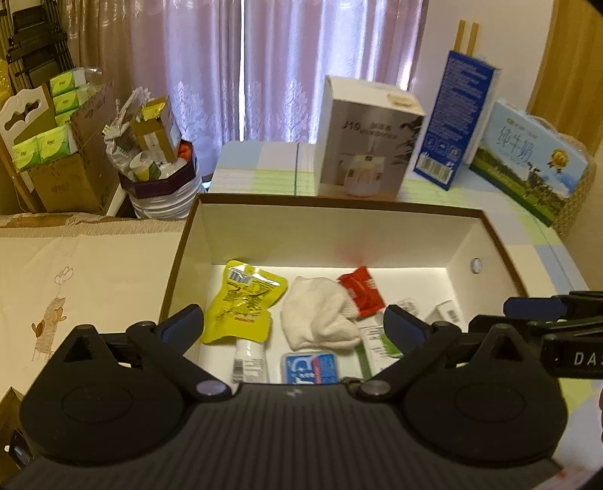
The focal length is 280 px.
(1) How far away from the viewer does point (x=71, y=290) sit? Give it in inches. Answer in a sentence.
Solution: Along the camera's viewing axis, point (x=71, y=290) is 23.0 inches out.
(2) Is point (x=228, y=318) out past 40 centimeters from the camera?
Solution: No
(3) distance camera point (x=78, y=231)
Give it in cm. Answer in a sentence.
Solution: The distance between the lens and point (x=78, y=231) is 72.4 centimeters.
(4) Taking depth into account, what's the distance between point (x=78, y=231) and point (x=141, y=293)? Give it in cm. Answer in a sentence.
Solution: Going straight from point (x=78, y=231) to point (x=141, y=293) covers 38.0 centimeters.
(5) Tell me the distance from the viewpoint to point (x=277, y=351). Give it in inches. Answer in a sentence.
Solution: The z-distance from the camera to point (x=277, y=351) is 11.2 inches.
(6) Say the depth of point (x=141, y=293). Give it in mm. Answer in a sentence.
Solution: Along the camera's viewing axis, point (x=141, y=293) is 617 millimeters out.
